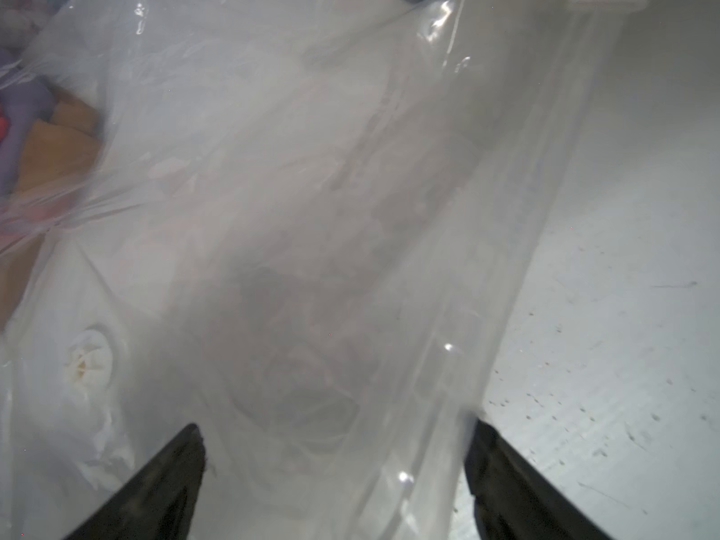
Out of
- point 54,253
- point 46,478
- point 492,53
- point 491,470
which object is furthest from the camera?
point 54,253

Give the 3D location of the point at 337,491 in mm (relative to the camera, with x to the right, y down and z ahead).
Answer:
(-14, 121, 179)

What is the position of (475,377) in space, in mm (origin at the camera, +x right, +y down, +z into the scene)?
(62, 55, 174)

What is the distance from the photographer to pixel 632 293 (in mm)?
165

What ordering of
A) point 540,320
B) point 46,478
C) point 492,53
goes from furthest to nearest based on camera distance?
1. point 46,478
2. point 492,53
3. point 540,320

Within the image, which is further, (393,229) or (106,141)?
(106,141)

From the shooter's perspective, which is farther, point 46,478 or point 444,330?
point 46,478

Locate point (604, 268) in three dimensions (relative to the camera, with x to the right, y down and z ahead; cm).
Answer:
(12.5, -0.1, 16.9)

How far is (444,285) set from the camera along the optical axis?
0.603 feet

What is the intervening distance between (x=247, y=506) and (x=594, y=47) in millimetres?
332

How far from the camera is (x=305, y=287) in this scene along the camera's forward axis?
0.20m

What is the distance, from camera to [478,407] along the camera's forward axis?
17.2 cm

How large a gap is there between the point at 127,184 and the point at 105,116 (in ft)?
0.26

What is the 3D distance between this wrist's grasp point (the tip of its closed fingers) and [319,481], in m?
0.11

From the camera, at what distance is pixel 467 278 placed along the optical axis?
0.18m

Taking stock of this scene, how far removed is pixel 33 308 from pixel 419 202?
0.35 metres

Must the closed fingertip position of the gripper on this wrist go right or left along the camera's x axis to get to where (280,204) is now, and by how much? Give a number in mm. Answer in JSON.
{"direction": "left", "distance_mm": 49}

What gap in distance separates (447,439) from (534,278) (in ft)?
0.31

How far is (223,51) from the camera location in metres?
0.25

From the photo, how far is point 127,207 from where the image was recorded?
246 mm

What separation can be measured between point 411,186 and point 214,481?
0.22m

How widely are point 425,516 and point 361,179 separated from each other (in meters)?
0.19

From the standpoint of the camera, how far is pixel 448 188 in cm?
19.2

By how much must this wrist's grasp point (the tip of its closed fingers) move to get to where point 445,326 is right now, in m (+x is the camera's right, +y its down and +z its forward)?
(0.057, -0.018, 0.085)

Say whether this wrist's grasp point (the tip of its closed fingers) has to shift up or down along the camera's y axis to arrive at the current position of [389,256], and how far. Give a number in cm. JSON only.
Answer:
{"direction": "up", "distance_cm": 5.7}

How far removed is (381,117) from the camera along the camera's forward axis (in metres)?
0.21

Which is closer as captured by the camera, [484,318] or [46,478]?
[484,318]
